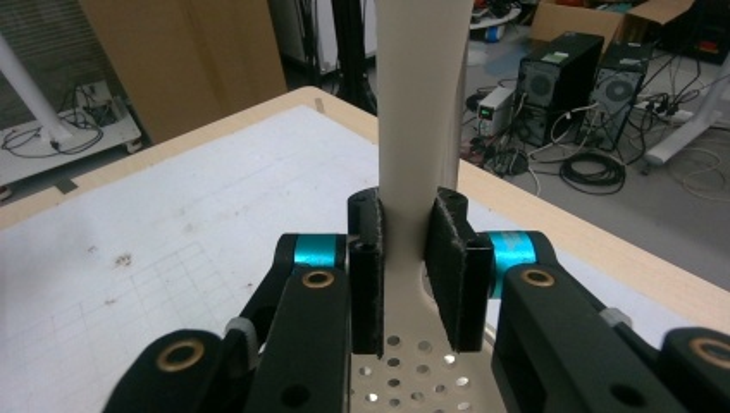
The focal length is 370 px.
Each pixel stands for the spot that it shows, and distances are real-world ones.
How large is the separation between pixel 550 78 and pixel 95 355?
1.56 m

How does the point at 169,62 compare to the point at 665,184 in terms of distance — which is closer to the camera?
the point at 665,184

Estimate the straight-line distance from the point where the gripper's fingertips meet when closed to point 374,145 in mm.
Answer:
424

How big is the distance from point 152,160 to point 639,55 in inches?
65.21

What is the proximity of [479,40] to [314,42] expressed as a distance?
160.8 centimetres

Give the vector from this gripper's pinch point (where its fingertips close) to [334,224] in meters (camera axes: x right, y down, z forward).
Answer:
(-0.041, 0.011, 0.298)

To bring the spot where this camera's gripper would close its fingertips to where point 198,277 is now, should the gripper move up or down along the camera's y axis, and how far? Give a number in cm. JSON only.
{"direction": "down", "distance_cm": 6.2}

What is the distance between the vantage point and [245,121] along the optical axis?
646mm

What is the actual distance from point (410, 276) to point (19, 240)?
54.4cm

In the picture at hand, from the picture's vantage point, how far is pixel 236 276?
36.9 cm

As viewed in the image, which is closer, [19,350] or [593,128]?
[19,350]

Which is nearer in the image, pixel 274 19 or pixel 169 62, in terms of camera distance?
pixel 169 62

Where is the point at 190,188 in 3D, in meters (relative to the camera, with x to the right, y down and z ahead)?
(-0.229, -0.025, 0.491)

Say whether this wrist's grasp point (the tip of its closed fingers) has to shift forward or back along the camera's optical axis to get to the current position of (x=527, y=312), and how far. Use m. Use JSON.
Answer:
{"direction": "back", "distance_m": 0.053}

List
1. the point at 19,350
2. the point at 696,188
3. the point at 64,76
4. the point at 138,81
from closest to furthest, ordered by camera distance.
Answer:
1. the point at 19,350
2. the point at 696,188
3. the point at 138,81
4. the point at 64,76

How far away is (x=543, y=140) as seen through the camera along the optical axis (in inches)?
61.06

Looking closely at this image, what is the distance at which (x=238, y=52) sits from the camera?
1.85 metres

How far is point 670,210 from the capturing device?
49.62 inches

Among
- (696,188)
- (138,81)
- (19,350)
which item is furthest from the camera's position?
(138,81)

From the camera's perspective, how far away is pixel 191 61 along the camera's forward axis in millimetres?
1767

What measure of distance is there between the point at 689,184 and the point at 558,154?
0.45 m

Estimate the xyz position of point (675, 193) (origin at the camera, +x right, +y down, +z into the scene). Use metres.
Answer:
(1.108, -0.048, 1.317)

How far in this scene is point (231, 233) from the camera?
41.8cm

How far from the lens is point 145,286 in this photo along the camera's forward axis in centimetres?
37.0

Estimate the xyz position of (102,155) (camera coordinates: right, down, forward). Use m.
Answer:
(-1.300, -0.256, 1.842)

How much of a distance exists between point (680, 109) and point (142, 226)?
83.44 inches

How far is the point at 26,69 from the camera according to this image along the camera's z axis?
1894mm
